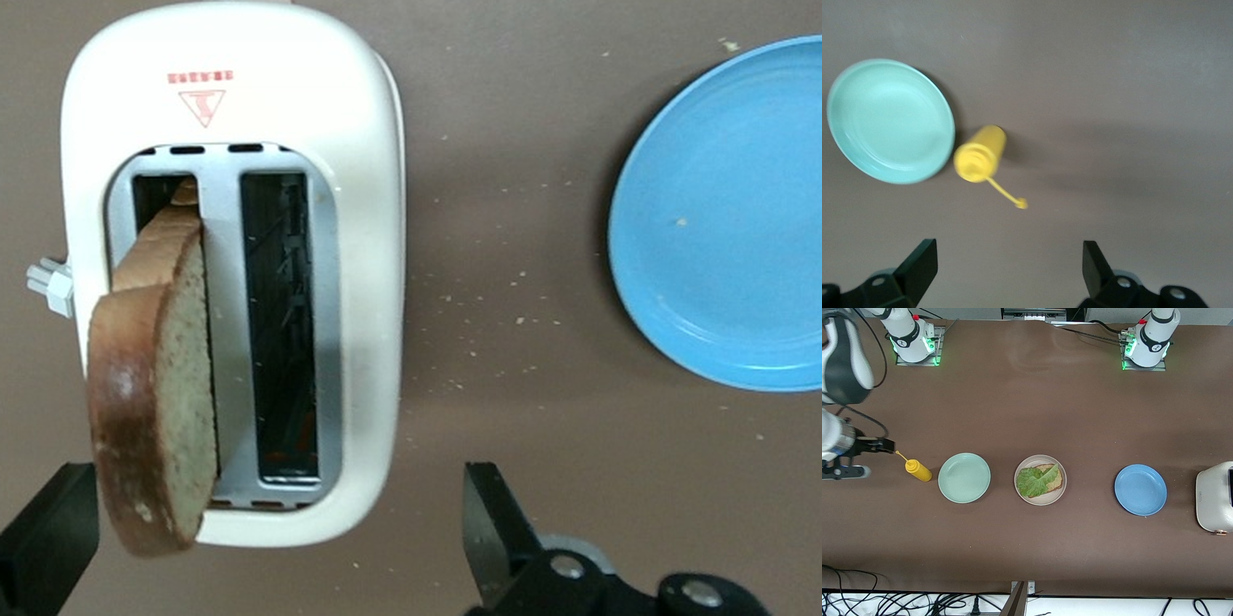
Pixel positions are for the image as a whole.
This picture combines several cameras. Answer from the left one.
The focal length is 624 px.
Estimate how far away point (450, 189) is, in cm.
37.7
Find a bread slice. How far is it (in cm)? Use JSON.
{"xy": [157, 397], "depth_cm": 18.3}
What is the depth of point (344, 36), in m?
0.220
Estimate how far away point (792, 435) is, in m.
0.388
